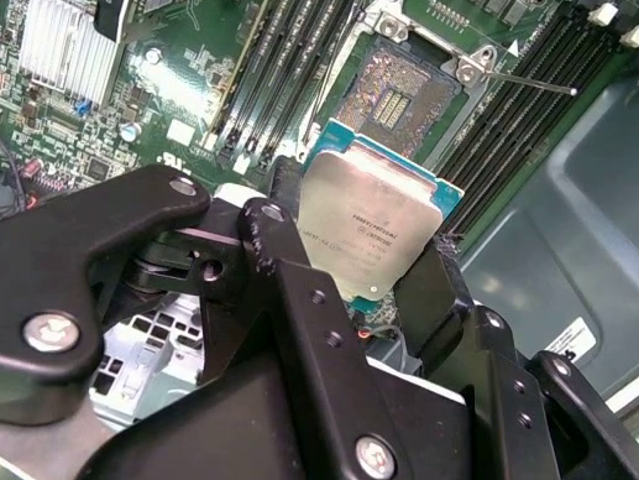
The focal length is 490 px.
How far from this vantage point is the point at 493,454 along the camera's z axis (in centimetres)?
7.5

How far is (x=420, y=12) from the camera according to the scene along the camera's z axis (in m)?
0.24

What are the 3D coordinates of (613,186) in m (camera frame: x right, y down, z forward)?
(0.135, -0.025, 0.222)

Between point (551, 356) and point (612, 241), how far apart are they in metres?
0.12

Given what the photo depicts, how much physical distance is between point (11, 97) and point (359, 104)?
0.622 ft

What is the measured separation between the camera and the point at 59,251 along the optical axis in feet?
0.23

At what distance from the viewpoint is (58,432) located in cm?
6.0

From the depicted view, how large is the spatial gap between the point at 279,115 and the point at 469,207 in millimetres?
122

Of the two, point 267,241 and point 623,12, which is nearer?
point 267,241

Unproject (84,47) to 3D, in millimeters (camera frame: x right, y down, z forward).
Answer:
(-117, -96, 245)

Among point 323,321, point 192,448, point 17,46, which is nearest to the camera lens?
point 192,448

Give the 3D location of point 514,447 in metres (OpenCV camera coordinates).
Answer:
(0.031, 0.033, 0.076)

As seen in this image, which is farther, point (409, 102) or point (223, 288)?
point (409, 102)

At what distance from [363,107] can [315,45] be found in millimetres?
40

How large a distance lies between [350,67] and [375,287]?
140mm

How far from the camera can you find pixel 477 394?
0.303ft

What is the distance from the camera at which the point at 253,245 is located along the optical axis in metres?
0.10

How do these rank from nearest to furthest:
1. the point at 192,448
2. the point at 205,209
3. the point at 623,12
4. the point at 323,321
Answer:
the point at 192,448, the point at 323,321, the point at 205,209, the point at 623,12

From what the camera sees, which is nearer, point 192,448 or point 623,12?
point 192,448

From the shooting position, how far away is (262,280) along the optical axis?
0.09 m

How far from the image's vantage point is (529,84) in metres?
0.25

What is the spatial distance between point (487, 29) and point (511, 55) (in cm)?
1.9

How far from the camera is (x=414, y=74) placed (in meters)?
0.25
